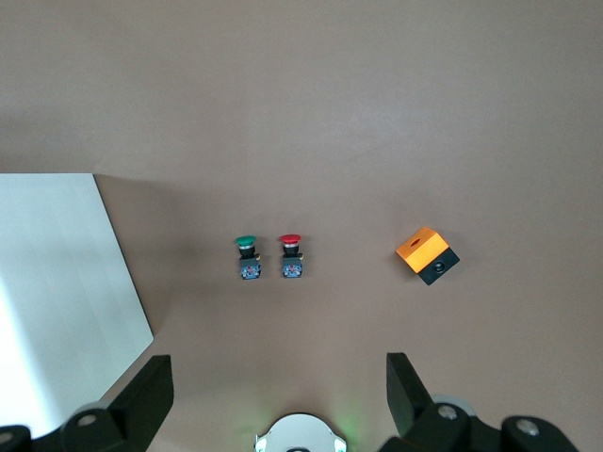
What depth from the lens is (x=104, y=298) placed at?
0.62 meters

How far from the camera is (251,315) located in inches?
28.72

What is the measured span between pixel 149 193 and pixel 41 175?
177 millimetres

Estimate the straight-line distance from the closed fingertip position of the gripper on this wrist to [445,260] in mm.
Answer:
525

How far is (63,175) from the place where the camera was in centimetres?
60.8

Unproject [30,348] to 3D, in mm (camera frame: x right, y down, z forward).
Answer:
(-341, 152, 451)

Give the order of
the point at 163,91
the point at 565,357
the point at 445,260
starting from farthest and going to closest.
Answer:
the point at 565,357
the point at 163,91
the point at 445,260

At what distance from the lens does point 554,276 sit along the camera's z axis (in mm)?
698

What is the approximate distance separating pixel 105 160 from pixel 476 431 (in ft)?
2.46

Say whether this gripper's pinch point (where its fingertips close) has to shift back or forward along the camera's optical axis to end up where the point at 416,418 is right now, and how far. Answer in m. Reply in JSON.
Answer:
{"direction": "back", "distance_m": 0.050}

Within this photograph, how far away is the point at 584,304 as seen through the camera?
705 millimetres

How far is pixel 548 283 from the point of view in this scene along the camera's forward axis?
701 mm

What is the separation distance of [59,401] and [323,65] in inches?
25.66

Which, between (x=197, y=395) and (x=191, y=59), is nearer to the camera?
(x=191, y=59)

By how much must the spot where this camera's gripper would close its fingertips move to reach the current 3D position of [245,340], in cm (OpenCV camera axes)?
(-10.7, 16.9, 57.4)

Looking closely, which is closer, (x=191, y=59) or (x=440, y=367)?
(x=191, y=59)

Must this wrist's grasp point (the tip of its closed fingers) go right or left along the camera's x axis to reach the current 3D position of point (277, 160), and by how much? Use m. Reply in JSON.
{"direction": "left", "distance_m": 0.038}

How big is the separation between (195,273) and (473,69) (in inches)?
25.22

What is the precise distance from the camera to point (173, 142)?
2.234 feet

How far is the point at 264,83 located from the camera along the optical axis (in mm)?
658

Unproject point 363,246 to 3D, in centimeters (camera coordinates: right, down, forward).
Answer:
(11.5, 3.6, 70.1)

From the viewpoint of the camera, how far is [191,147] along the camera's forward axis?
0.68 m

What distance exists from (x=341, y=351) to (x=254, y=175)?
390mm

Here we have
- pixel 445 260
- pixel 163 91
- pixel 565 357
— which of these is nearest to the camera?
pixel 445 260

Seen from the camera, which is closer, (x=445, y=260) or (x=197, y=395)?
(x=445, y=260)

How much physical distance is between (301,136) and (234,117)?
12.8 cm

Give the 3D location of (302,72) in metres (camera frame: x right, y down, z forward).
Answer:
(-0.001, -0.280, 0.653)
